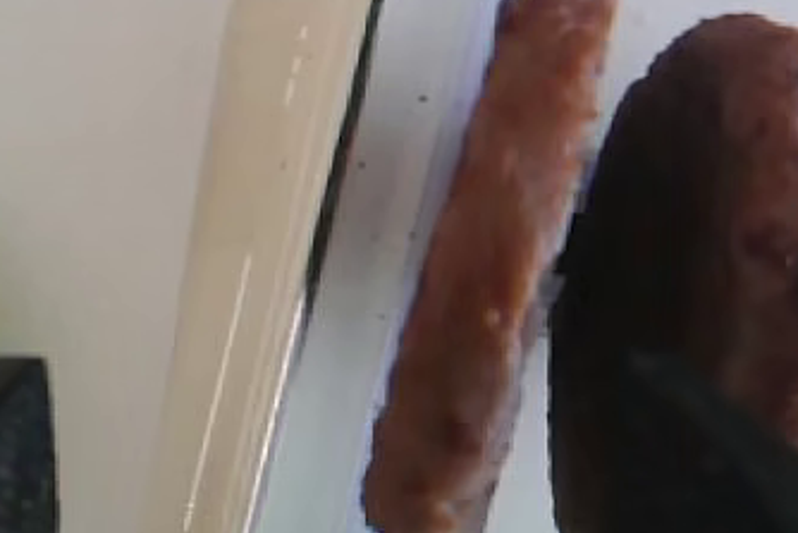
Determine whether the gripper is lined up with the outer patty at [474, 321] to a tolerance of 3.4cm. Write 1 for yes and 0 for no.
Answer:
1
How far is the outer patty at [474, 321] beyond where the jaws currently end, along the gripper axis?
Answer:
1.1cm or so.
